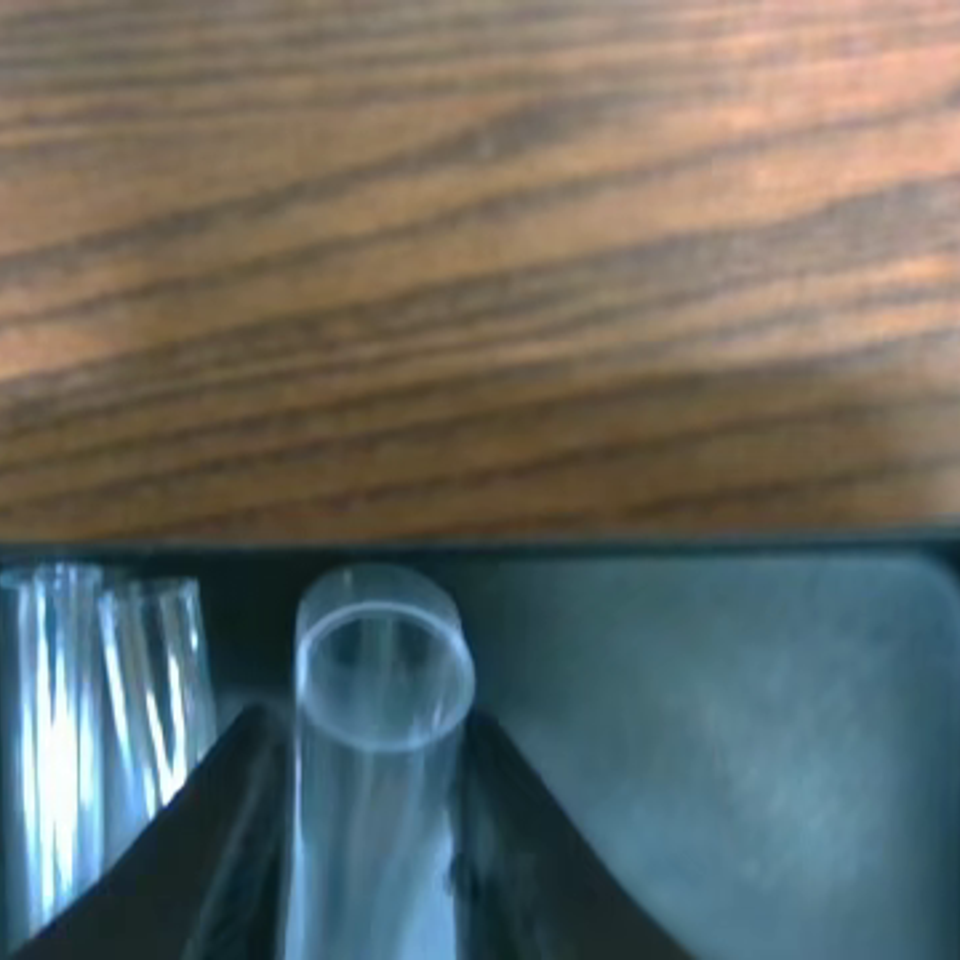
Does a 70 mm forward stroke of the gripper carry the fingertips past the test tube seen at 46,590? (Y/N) Y
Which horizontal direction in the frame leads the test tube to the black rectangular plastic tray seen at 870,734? right
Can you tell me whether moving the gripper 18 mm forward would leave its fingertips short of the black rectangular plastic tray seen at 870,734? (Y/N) Y
